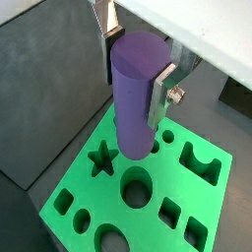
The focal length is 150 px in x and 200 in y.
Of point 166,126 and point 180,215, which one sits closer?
point 180,215

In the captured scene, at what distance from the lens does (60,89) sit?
13.19 inches

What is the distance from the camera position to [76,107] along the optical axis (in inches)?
13.93

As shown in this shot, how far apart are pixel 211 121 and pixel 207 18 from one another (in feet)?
1.078

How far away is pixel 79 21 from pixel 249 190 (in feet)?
1.419

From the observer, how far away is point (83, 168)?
0.267 m

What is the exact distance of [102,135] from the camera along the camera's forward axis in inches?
11.57

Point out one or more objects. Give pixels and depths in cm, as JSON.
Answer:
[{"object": "board", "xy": [215, 197], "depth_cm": 23.0}]

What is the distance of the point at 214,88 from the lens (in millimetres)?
391

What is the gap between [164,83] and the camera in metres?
0.114

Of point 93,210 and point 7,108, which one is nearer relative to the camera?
point 93,210

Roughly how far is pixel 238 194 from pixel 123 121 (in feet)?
0.845

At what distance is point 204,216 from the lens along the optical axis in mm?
219

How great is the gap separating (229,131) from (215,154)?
11.0cm

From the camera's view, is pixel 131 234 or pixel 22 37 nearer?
pixel 131 234

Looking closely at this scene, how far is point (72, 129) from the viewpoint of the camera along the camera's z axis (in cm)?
34.9

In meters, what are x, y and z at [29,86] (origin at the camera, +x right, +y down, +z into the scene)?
(-0.187, -0.061, 0.304)

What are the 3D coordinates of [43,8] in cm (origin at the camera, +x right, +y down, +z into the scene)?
(-16.4, -18.4, 31.5)
